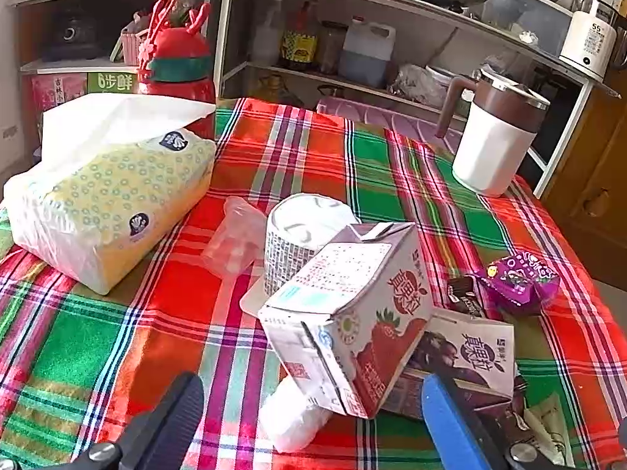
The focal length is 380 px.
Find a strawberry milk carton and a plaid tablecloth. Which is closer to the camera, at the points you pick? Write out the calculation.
Strawberry milk carton: at (352, 309), depth ≈ 13.2 cm
Plaid tablecloth: at (71, 346), depth ≈ 17.6 cm
Depths: 13.2 < 17.6
Closer: strawberry milk carton
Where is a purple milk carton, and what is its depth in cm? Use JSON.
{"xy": [463, 357], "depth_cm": 16.8}
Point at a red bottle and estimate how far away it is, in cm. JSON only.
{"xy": [176, 59], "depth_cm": 25.4}
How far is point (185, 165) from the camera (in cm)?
23.7
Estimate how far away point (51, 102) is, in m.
0.945
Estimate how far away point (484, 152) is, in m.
0.370
